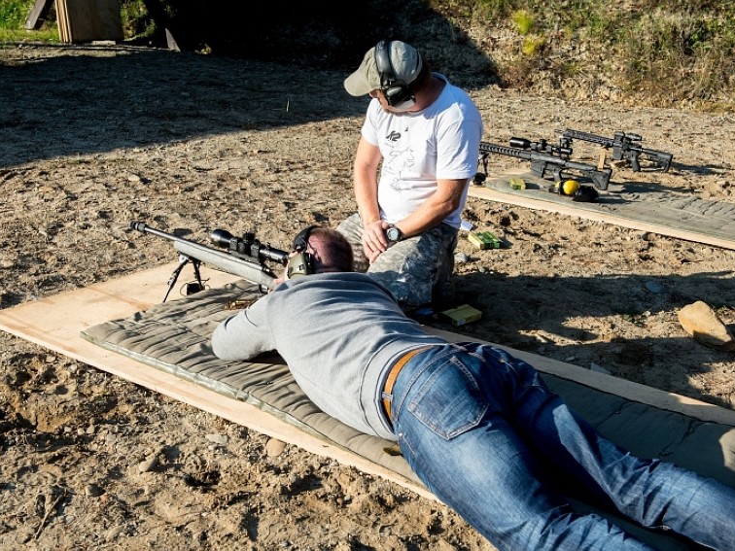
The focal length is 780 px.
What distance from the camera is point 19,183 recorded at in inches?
284

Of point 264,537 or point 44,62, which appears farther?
point 44,62

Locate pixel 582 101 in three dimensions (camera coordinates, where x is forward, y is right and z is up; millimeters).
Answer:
(13000, 3556, 2875)

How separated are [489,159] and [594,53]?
5.54m

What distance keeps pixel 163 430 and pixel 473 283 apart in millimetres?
2655

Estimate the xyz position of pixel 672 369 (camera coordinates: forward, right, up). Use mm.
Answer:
(4341, 1677, -519)

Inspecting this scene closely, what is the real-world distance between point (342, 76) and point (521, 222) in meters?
8.50

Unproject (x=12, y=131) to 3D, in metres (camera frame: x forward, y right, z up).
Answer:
(9.05, -4.15, 1.68)

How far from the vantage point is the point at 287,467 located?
10.8ft

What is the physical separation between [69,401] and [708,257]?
15.6 feet

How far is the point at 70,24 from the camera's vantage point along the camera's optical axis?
53.4 feet

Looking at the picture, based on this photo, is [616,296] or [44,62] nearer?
[616,296]

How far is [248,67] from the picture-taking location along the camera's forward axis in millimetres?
14869

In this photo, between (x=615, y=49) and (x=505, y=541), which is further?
(x=615, y=49)

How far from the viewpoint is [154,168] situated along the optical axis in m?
7.92

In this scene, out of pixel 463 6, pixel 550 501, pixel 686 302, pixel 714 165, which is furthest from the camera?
pixel 463 6

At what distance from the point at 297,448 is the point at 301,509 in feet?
1.32

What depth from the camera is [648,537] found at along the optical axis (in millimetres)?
2614

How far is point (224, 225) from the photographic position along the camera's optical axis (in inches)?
252

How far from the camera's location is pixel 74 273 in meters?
5.37

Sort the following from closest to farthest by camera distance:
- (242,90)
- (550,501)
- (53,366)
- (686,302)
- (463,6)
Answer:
1. (550,501)
2. (53,366)
3. (686,302)
4. (242,90)
5. (463,6)

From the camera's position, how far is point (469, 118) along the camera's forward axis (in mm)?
4384

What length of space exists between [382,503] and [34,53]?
559 inches
